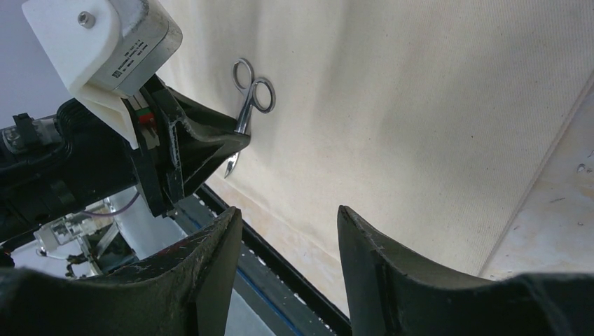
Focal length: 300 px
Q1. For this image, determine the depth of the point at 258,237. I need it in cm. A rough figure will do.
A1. 35 centimeters.

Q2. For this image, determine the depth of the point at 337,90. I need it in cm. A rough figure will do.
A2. 19 centimeters.

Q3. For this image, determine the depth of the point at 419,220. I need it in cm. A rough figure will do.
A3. 19 centimeters.

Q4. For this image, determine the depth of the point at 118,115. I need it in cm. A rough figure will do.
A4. 14 centimeters.

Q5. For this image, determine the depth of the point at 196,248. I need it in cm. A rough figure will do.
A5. 9 centimeters.

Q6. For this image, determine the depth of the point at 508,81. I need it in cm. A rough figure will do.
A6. 13 centimeters.

